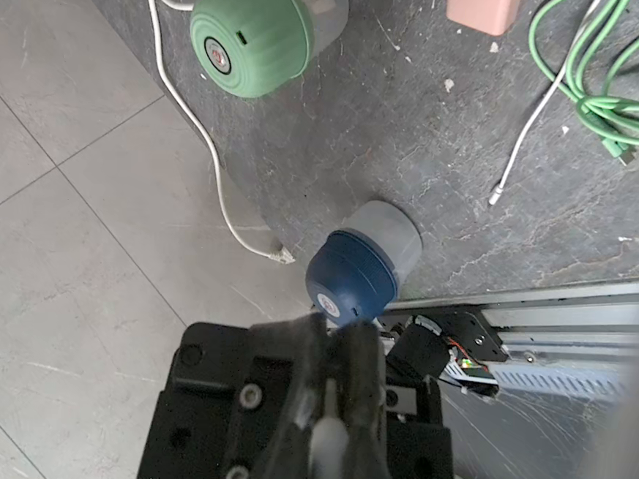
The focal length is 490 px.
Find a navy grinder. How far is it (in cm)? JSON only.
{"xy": [354, 273], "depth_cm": 48.2}
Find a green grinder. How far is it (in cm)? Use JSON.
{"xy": [255, 31], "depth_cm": 33.9}
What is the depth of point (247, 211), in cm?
87.4
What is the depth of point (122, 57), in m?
0.847
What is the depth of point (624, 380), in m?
0.439
